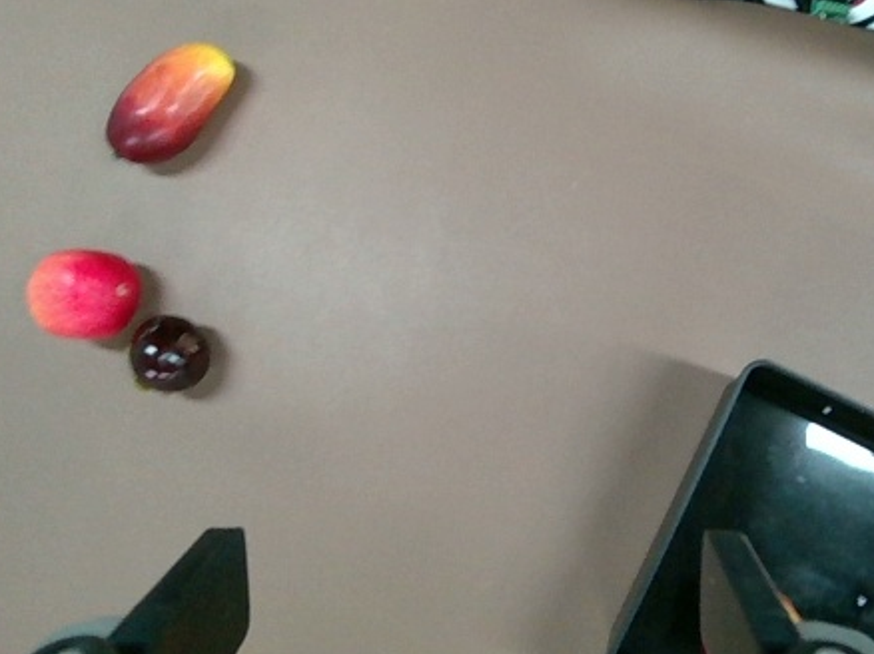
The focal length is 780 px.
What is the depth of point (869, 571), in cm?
56.1
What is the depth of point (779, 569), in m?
0.57
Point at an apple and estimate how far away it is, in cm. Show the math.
Location: (84, 292)
Endpoints: (83, 250), (83, 337)
Span in pixels = 337 − 250 = 87 px
True span ≈ 6.8 cm
Distance from the camera = focal length × true span / span in pixels = 780 × 6.8 / 87 = 61.0 cm
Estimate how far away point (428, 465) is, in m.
0.61
